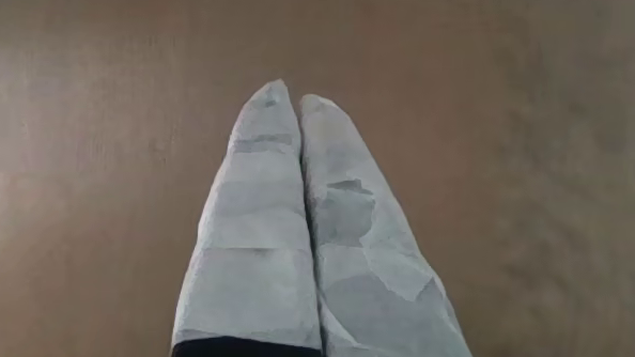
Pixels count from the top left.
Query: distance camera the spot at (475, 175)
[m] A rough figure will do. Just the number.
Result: 0.54
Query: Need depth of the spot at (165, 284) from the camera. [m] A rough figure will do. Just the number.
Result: 0.66
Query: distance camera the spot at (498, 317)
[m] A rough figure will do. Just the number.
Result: 0.56
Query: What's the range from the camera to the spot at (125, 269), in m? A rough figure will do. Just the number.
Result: 0.67
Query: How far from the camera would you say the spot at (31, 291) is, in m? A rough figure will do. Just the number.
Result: 0.72
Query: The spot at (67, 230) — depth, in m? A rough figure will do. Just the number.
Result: 0.69
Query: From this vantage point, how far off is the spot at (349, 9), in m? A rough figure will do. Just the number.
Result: 0.54
